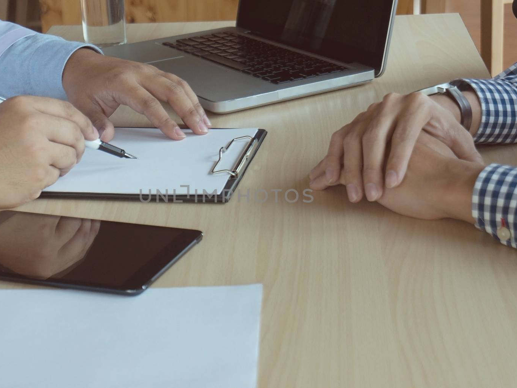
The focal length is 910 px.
(1) Depth reading at the clipboard at column 186, row 196? A rough figure will do. Use a full sentence.
Solution: The camera's distance to the clipboard at column 186, row 196 comes out to 0.82 meters.
(2) I'd like the distance from the camera to the pen at column 88, row 144. A rough figure will do. Use a full sentence.
Solution: The scene depth at the pen at column 88, row 144 is 0.87 meters.
(3) I need to know if the laptop keyboard at column 255, row 57 is closer than 1.5 meters to the camera.
Solution: yep
(4) For this image, determine the depth of the black wristwatch at column 455, row 96. A rough figure will do. Use a full sentence.
Solution: The black wristwatch at column 455, row 96 sits 0.94 meters from the camera.
(5) Let me know the depth of the shirt cuff at column 33, row 66. A rough figure will do. Use a full sentence.
Solution: From where the picture was taken, the shirt cuff at column 33, row 66 is about 1.04 meters away.
(6) Work out how far the spot at pixel column 37, row 177 is from the camera's viewpoint. A rough figure will do. Use a full sentence.
Solution: In camera coordinates, the spot at pixel column 37, row 177 has a depth of 0.83 meters.
